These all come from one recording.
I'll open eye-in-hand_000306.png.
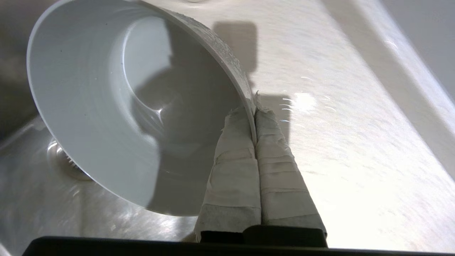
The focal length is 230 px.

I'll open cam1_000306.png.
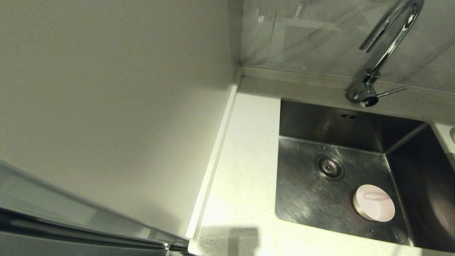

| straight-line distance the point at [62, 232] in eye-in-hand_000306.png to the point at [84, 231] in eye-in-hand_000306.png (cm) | 4.4 |
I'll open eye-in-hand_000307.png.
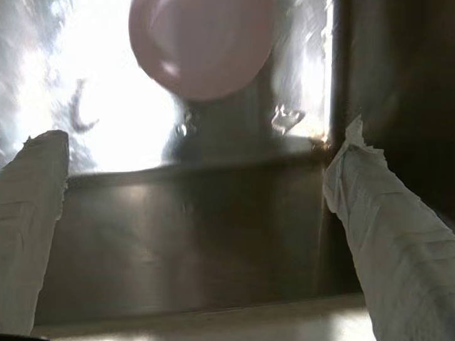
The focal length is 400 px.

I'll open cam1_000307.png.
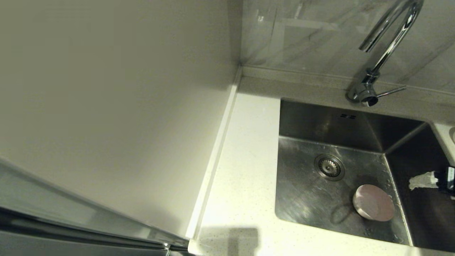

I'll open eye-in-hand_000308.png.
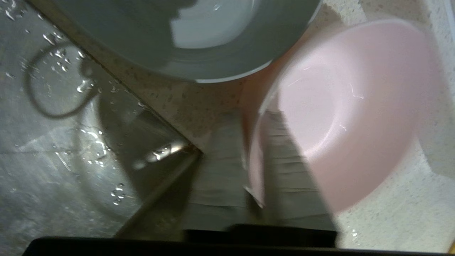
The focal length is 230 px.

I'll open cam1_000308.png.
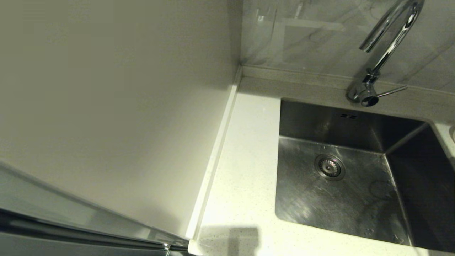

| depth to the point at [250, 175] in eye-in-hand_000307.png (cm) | 39.7 |
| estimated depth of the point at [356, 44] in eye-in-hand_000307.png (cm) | 37.1 |
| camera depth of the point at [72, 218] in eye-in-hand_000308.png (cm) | 33.0 |
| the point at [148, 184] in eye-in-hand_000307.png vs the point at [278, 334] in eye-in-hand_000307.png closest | point at [278, 334] in eye-in-hand_000307.png |
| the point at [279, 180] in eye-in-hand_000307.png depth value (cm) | 38.9 |
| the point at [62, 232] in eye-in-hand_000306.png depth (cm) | 44.7 |
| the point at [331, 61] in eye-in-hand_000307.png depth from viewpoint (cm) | 39.1 |
